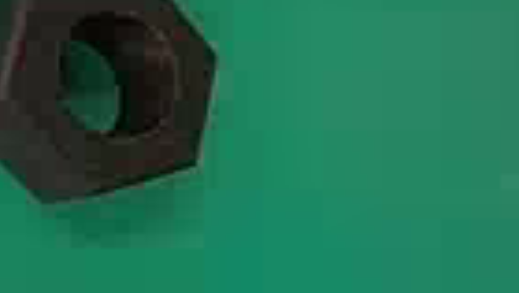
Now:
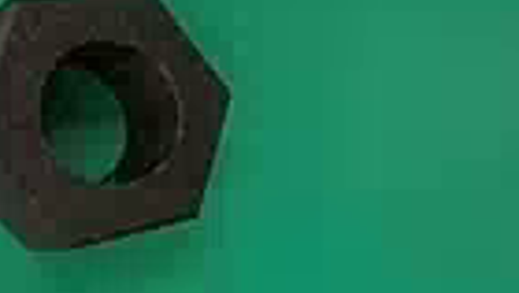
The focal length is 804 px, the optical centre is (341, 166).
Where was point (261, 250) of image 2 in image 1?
[241, 199]
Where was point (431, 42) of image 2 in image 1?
[377, 9]
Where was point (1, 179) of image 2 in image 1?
[29, 137]
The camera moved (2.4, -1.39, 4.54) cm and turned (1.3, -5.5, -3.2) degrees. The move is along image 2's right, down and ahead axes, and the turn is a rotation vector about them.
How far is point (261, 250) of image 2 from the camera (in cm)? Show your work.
In image 1: (241, 199)
Lens distortion: small
Without the rotation = (241, 199) rotated by (-1.3, 5.5, 3.2) degrees = (316, 214)
Shift in x = 316 - 261 = 55 px
Pixels from centre = 316 - 341 = -25 px
Depth = (focal length * move right - pixels from centre * move ahead) / shift = (804 * 2.4 - (-25) * 4.54) / 55 = (1929.6 - (-113.5)) / 55 = 2043.1 / 55 = 37.1 cm
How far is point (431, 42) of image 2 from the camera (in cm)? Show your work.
In image 1: (377, 9)
Lens distortion: small
Without the rotation = (377, 9) rotated by (-1.3, 5.5, 3.2) degrees = (463, 31)
Shift in x = 463 - 431 = 32 px
Pixels from centre = 463 - 341 = 122 px
Depth = (focal length * move right - pixels from centre * move ahead) / shift = (804 * 2.4 - 122 * 4.54) / 32 = (1929.6 - 553.88) / 32 = 1375.72 / 32 = 43.0 cm
